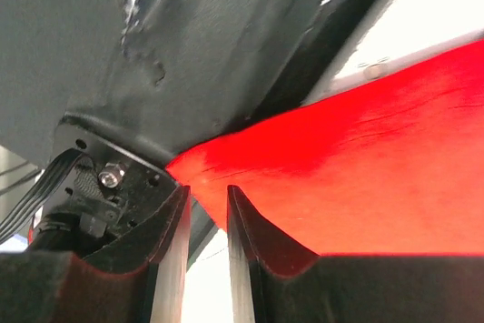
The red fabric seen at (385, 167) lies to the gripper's right.
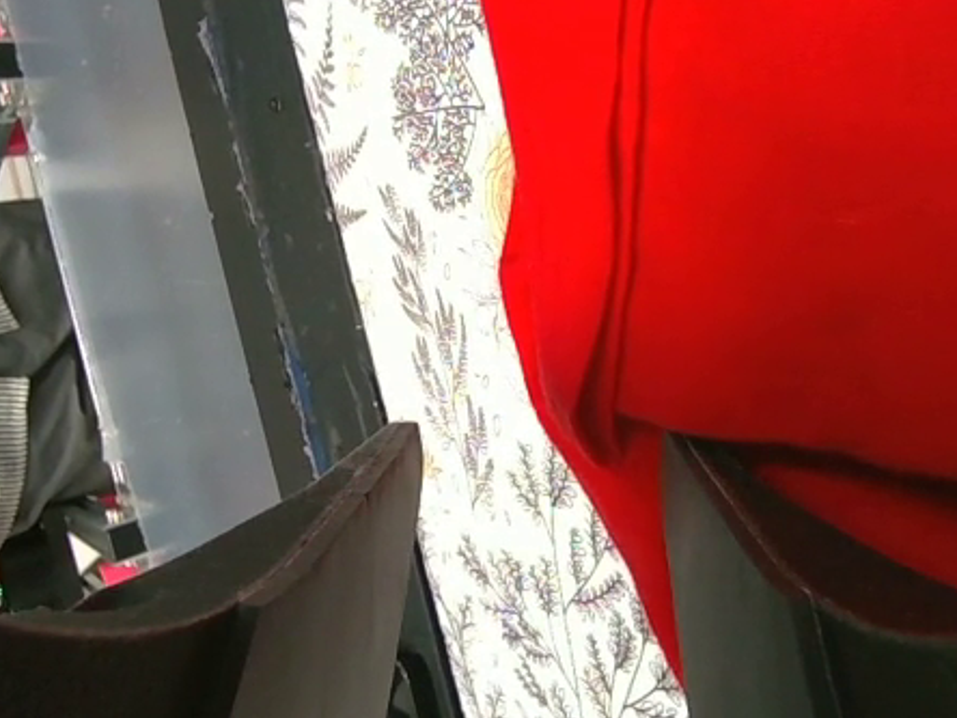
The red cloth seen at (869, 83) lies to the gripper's right.
